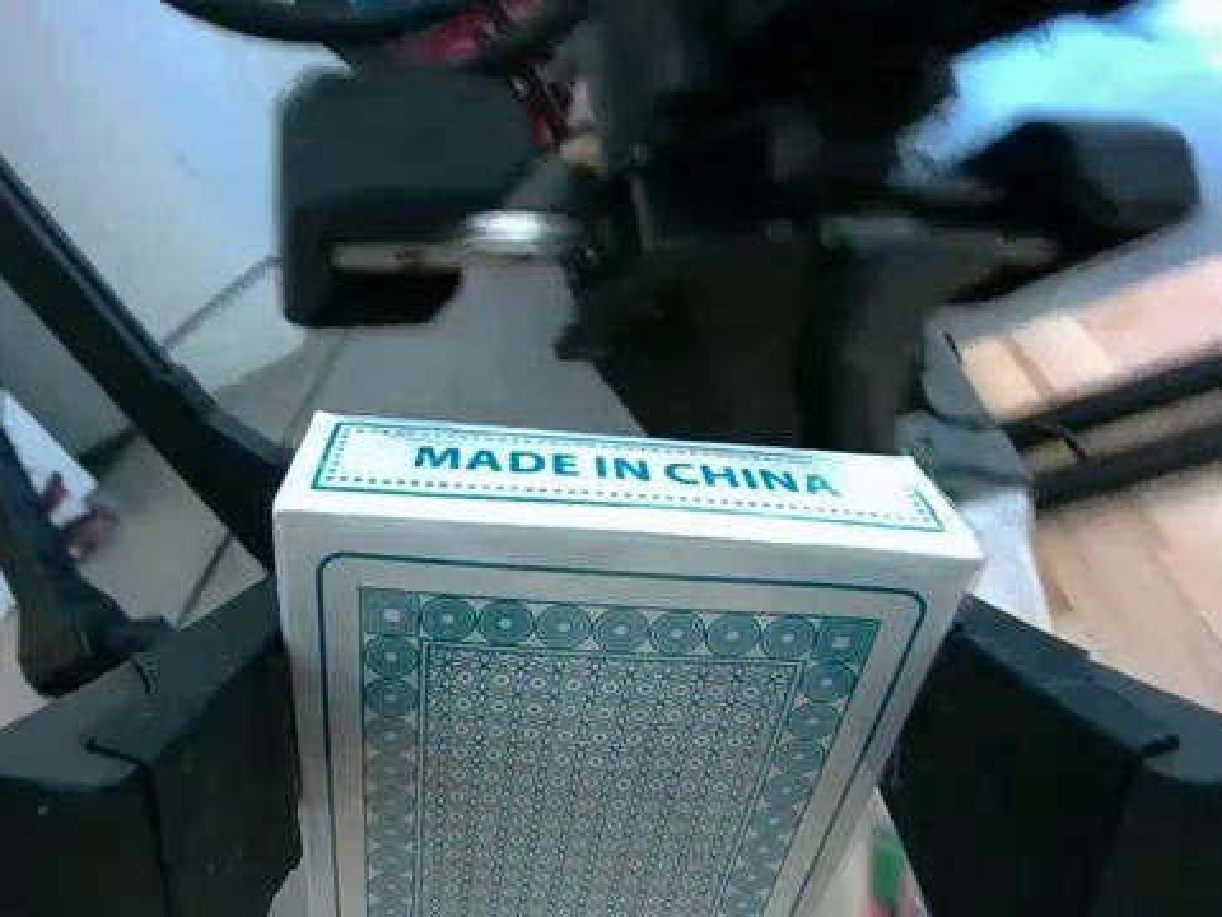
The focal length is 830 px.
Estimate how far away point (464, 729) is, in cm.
8.8
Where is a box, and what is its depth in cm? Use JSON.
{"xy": [614, 625], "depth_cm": 8.1}
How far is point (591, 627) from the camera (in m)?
0.08
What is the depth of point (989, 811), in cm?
7.5
